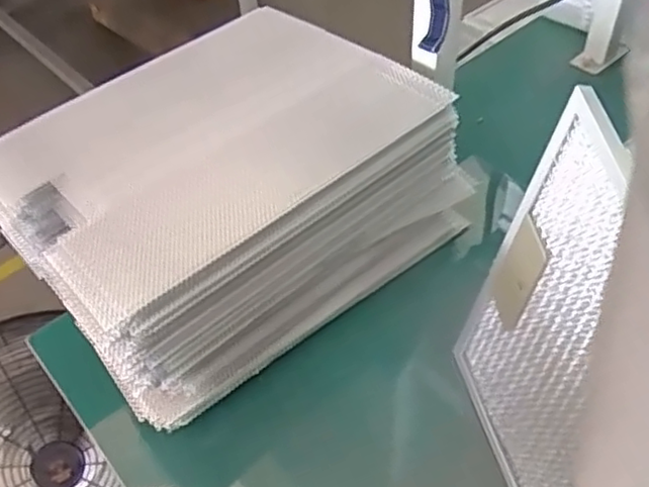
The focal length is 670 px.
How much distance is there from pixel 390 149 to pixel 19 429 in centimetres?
79.1

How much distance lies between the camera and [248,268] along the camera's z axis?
0.504 meters

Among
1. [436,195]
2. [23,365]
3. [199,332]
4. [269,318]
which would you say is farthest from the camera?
[23,365]

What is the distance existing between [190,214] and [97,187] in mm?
89

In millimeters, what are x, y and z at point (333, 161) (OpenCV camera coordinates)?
(8, -78, 629)

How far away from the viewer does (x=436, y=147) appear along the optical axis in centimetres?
59.5

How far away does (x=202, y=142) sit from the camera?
22.65 inches

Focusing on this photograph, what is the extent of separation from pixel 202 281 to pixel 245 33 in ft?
1.058

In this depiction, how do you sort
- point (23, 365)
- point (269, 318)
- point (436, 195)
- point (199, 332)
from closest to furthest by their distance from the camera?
1. point (199, 332)
2. point (269, 318)
3. point (436, 195)
4. point (23, 365)

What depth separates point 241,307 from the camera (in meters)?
0.525

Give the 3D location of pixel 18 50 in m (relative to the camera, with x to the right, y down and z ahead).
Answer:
(-1.086, -0.688, 2.337)

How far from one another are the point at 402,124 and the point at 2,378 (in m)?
0.773

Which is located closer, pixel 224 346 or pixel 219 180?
pixel 224 346

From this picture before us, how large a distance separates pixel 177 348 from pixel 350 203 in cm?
18.1

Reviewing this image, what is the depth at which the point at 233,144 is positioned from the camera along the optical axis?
571 mm

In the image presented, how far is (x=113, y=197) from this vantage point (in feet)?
1.893

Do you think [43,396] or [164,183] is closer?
[164,183]

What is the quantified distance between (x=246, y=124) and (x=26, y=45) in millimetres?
2104

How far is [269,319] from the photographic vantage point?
558 mm

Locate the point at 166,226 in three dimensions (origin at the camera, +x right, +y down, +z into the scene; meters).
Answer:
(-0.147, -0.016, 0.616)

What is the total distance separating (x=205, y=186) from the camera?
599 millimetres

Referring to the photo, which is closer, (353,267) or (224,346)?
(224,346)

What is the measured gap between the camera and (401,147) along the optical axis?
1.841 feet
